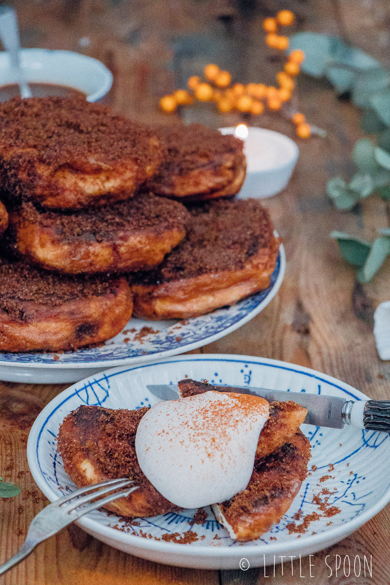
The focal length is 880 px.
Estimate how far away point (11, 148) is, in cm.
51.3
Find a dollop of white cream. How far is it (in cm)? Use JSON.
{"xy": [200, 445], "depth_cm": 41.6}
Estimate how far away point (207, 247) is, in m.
0.567
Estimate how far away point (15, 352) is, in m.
0.500
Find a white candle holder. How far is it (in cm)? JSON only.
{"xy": [266, 162], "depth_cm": 74.0}
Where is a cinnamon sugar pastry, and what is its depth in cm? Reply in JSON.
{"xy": [117, 458], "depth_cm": 42.7}
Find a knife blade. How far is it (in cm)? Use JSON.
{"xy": [311, 402], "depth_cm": 47.4}
